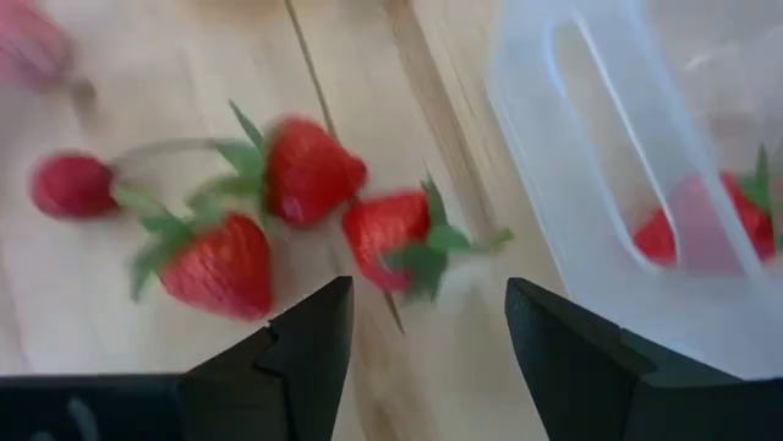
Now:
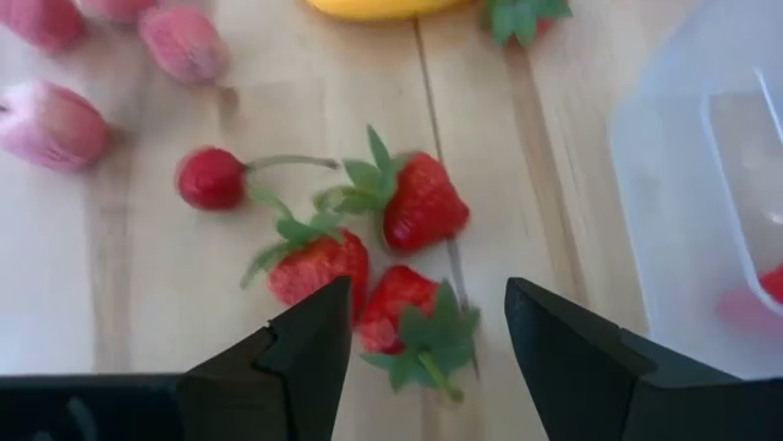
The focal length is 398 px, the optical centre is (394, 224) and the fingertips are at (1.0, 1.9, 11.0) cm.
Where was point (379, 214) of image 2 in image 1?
[264, 193]
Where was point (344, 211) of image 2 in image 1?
[226, 197]
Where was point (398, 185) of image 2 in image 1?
[275, 156]
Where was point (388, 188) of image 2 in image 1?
[265, 161]
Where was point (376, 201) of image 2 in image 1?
[257, 180]
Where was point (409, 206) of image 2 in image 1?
[292, 176]
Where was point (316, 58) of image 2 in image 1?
[173, 29]
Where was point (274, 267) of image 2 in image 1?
[165, 269]
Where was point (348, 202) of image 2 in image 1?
[229, 183]
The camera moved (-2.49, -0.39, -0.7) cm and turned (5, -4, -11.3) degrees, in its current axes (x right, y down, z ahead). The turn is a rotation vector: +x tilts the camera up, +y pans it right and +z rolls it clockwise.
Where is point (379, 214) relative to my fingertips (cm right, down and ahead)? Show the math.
Match in image 1: (264, 193)
Lens distortion: small
With the camera's turn undone = (264, 193) rotated by (-5, 4, 11.3) degrees = (300, 206)
Shift in x = 300 - 379 = -79 px
Pixels from centre = 300 - 394 = -94 px
Depth = (focal length · move right - pixels from centre · move ahead) / shift = (398 · (-2.49) - (-94) · (-0.7)) / (-79) = (-991.02 - 65.8) / (-79) = -1056.82 / (-79) = 13.4 cm
Right of the camera = (x - centre x) · depth / focal length = (379 - 394) · 13.4 / 398 = -0.5 cm
Down from the camera = (y - centre y) · depth / focal length = (214 - 224) · 13.4 / 398 = -0.3 cm
Offset = (right, down, depth) - fingertips = (-0.5, -0.3, 13.4) - (1.0, 1.9, 11.0) = (-1.5, -2.2, 2.4) cm
Between the fingers? no
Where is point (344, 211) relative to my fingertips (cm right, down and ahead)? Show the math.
Match in image 1: (226, 197)
Lens distortion: small
With the camera's turn undone = (226, 197) rotated by (-5, 4, 11.3) degrees = (263, 203)
Shift in x = 263 - 344 = -81 px
Pixels from centre = 263 - 394 = -131 px
Depth = (focal length · move right - pixels from centre · move ahead) / shift = (398 · (-2.49) - (-131) · (-0.7)) / (-81) = (-991.02 - 91.7) / (-81) = -1082.72 / (-81) = 13.4 cm
Right of the camera = (x - centre x) · depth / focal length = (344 - 394) · 13.4 / 398 = -1.7 cm
Down from the camera = (y - centre y) · depth / focal length = (211 - 224) · 13.4 / 398 = -0.4 cm
Offset = (right, down, depth) - fingertips = (-1.7, -0.4, 13.4) - (1.0, 1.9, 11.0) = (-2.7, -2.3, 2.4) cm
Between the fingers? no
